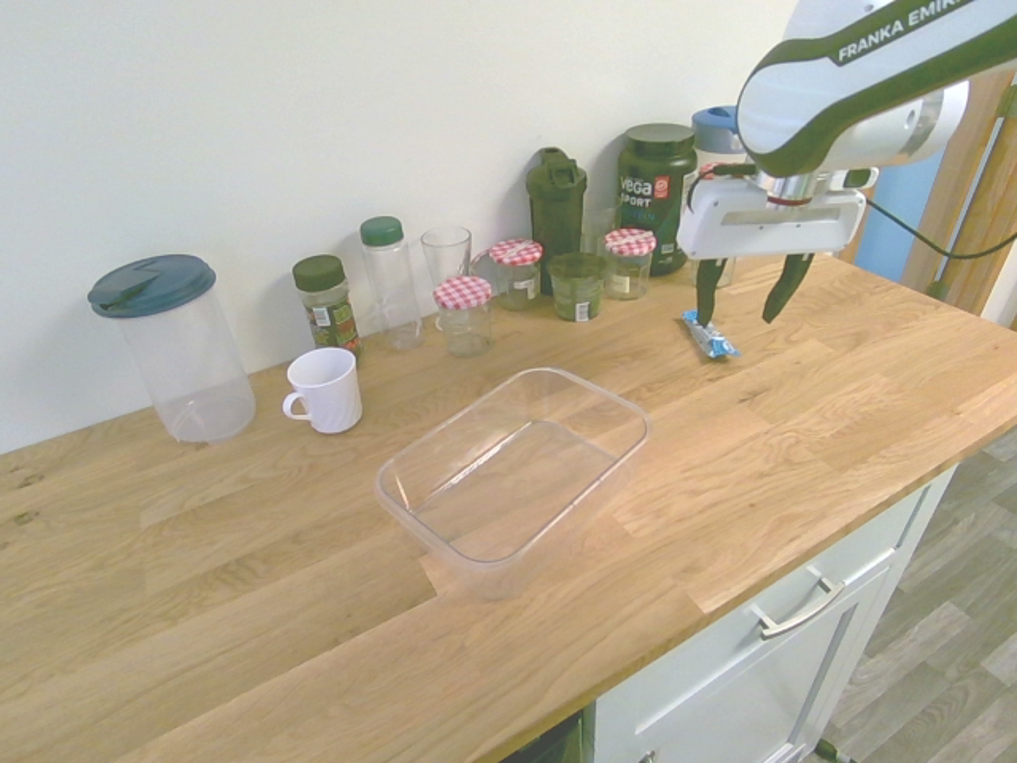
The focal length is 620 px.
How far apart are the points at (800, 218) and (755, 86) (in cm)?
21.8
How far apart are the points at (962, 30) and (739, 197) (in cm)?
27.0
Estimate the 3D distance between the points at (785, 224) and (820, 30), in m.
0.18
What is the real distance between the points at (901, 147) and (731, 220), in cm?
17.2
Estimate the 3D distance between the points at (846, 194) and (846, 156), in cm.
17.0
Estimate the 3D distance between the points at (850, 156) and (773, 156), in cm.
6.1
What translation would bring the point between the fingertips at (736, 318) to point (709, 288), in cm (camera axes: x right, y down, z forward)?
-4.9, -2.9, -5.1
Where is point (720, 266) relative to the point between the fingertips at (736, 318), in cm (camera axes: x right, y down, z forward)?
-4.2, -5.1, -6.7
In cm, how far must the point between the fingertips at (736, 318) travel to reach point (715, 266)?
9.8
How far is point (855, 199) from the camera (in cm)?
64.2
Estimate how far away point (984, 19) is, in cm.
34.6
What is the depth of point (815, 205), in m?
0.65
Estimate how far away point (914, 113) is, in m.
0.47
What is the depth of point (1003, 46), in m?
0.34
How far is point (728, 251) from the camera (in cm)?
66.3
